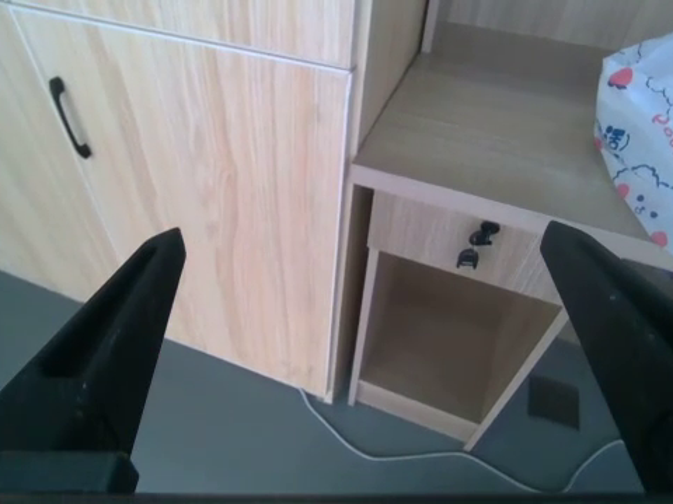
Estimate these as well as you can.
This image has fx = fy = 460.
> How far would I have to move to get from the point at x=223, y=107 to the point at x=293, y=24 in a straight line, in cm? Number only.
14.7
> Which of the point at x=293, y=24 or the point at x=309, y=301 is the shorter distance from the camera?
point at x=293, y=24
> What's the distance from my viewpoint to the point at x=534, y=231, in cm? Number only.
52.7
